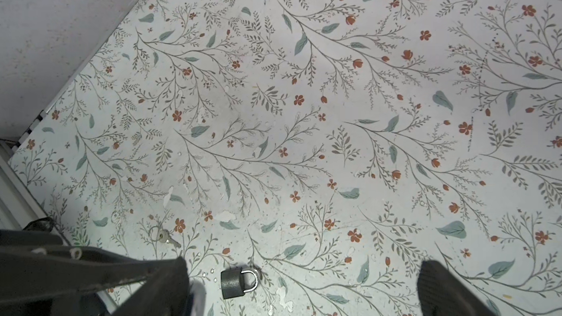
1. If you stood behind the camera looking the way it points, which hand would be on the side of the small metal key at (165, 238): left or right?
Left.
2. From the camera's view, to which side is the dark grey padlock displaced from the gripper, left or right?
Left.
